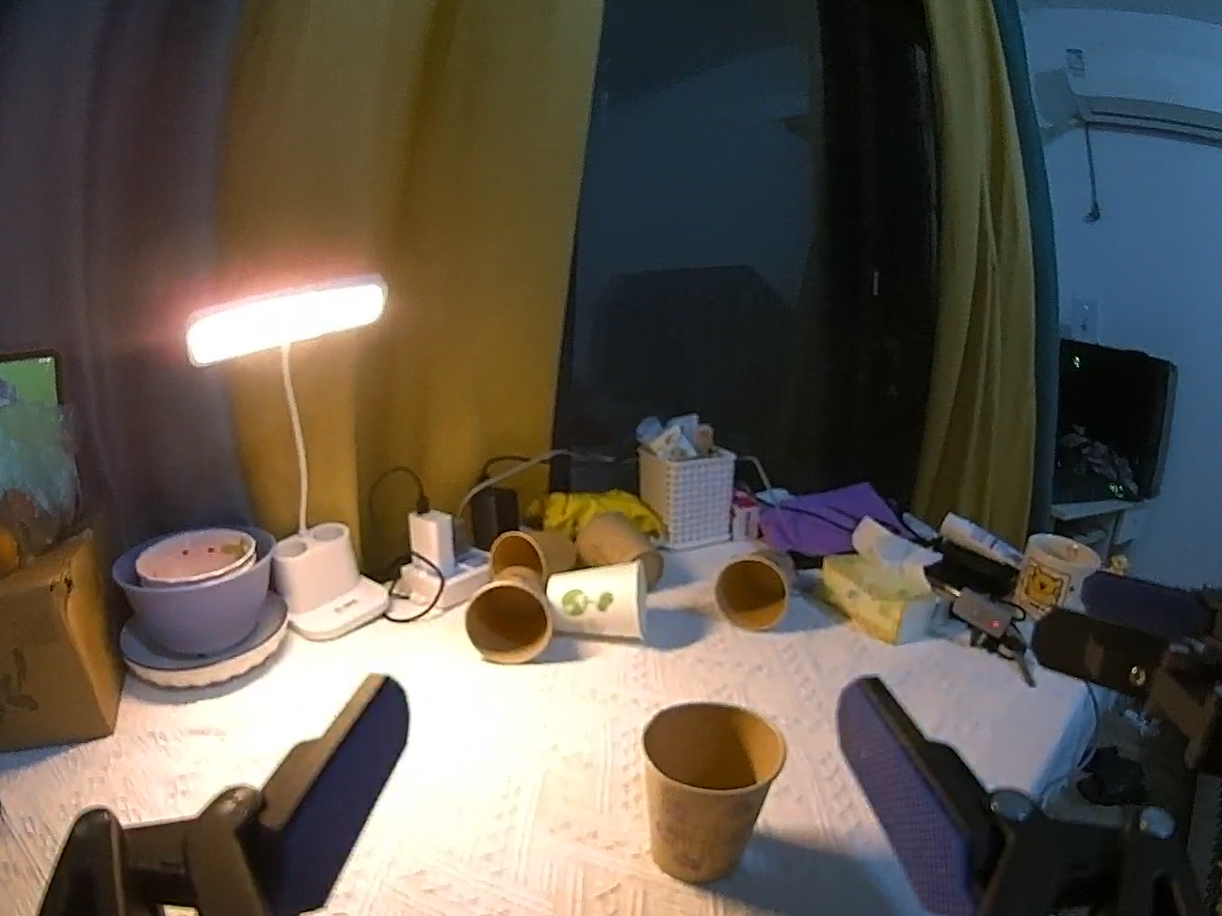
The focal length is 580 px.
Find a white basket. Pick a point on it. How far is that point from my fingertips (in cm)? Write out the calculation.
Where the fingertips would meet: pixel (619, 680), depth ~ 13.1 cm
White basket: pixel (687, 494), depth ~ 70.4 cm
Forward = object depth - fingertip depth = 70.4 - 13.1 = 57.3 cm
Right of the fingertips ~ 8.3 cm
Down from the fingertips ~ -7.9 cm
Total distance = sqrt(forward**2 + right**2 + down**2) = sqrt(57.3**2 + 8.3**2 + (-7.9)**2) = 58.4 cm
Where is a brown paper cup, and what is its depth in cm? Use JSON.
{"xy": [714, 763], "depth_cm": 30.1}
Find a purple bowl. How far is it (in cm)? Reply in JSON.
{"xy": [196, 618], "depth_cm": 36.9}
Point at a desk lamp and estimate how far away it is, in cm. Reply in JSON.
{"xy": [316, 570], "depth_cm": 50.1}
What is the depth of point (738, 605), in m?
0.557
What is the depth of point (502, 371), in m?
0.599
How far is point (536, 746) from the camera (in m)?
0.376
